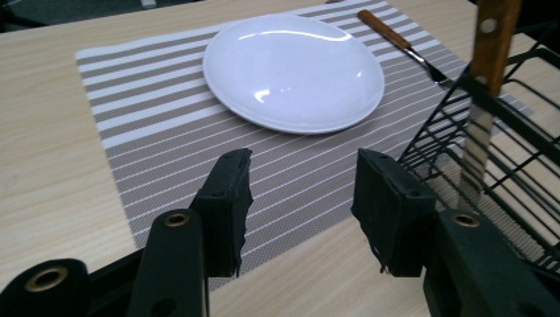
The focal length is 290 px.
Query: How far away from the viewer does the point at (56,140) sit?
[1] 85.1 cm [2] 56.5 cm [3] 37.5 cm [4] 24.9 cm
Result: 4
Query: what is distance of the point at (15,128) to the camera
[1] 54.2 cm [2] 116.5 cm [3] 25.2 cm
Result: 3
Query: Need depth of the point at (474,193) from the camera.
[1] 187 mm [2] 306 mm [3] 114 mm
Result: 1
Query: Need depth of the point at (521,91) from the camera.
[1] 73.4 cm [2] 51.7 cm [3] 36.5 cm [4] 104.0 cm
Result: 3
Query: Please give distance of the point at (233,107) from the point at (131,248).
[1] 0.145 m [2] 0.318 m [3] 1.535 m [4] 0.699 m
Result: 1
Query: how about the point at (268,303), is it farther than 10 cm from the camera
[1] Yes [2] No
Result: 1
